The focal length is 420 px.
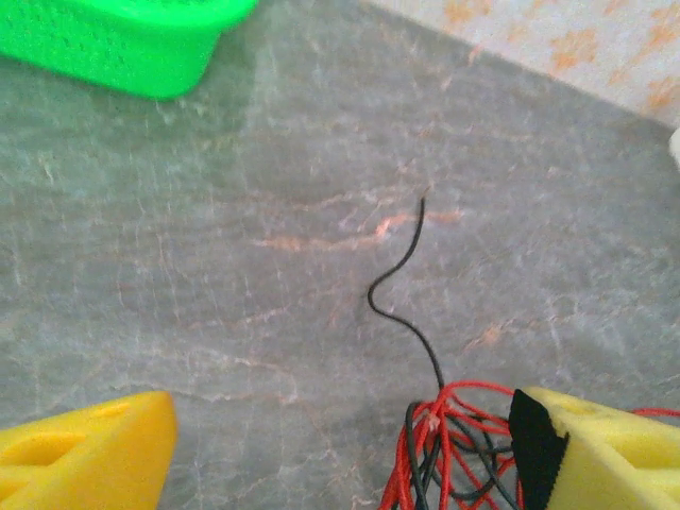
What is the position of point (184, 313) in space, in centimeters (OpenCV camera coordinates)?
(-8.8, 3.4, 24.5)

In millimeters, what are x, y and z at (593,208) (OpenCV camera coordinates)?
(258, -47, 414)

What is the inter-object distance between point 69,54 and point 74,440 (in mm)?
266

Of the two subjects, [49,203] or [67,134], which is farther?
[67,134]

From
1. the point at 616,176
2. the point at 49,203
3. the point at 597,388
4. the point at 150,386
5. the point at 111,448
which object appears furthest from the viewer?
the point at 616,176

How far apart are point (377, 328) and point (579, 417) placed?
0.684 feet

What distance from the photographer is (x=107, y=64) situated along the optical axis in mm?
257

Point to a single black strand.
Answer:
(372, 300)

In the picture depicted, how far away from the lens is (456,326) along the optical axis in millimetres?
303

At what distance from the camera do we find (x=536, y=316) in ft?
1.087

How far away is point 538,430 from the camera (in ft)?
0.264

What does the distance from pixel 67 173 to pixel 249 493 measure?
0.217 meters

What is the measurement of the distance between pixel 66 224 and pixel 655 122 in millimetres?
657

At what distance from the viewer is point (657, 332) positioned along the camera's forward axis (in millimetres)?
369

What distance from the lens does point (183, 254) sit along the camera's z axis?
0.853 ft

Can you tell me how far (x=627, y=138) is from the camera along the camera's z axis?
1.619 ft

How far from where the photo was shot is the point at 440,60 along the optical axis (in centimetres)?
43.7

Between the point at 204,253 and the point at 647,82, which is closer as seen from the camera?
the point at 204,253
